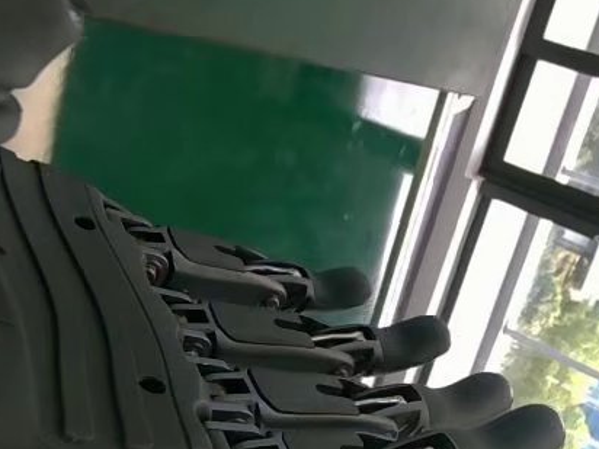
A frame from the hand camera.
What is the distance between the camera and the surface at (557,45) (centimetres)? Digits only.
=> 237.0
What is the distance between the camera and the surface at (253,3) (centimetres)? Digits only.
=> 40.2
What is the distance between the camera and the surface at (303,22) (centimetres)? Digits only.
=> 44.7
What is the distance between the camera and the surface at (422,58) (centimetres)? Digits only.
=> 60.0
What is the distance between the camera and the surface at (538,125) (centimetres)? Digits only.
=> 245.4
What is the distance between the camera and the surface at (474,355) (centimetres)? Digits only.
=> 272.4
